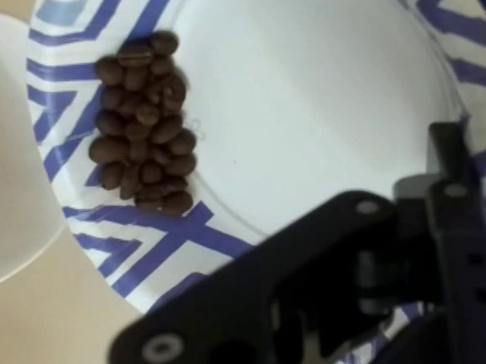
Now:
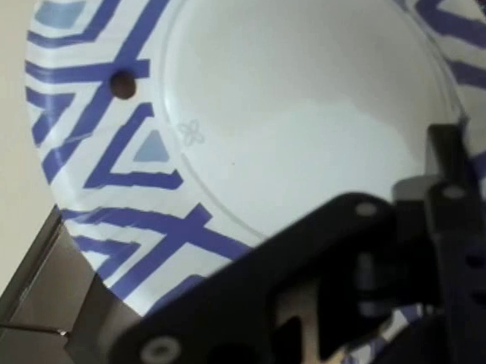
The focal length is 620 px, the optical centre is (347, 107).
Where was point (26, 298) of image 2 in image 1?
hidden
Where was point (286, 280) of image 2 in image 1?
on the gripper
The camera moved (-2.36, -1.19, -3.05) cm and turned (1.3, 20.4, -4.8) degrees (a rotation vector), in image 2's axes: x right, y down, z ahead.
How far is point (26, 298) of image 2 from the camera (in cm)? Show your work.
Same point in image 1: hidden, so can't triangulate
Estimated depth ≈ 184.0 cm
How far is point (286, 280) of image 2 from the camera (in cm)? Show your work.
Same point in image 1: it moves with the camera, so can't triangulate
Estimated depth ≈ 10.0 cm
